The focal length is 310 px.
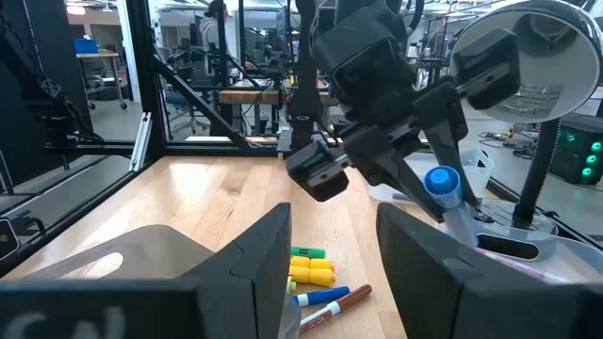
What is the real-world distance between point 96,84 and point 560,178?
5.722 metres

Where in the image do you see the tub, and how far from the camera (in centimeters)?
(529,247), 40.5 centimeters

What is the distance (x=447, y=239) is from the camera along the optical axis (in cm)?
7.6

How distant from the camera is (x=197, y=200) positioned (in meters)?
0.579

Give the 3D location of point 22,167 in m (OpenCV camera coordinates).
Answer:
(-2.156, -0.026, 2.345)

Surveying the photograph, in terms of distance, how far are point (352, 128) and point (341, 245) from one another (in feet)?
0.762

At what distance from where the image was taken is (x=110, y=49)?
427.4 cm

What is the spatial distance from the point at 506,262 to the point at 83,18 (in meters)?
5.181

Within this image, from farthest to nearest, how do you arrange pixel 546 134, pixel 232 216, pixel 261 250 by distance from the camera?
pixel 232 216
pixel 546 134
pixel 261 250

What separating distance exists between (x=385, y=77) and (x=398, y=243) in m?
0.175

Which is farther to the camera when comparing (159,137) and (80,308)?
(159,137)

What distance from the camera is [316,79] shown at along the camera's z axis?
687mm

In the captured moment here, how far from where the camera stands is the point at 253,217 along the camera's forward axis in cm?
51.4

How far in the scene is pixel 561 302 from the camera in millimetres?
37

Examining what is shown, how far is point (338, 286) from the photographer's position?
35.5cm

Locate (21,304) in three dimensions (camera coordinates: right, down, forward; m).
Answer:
(-0.033, 0.016, 0.035)

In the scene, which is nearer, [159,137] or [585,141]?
[159,137]

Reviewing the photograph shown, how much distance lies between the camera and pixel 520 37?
32.2 centimetres
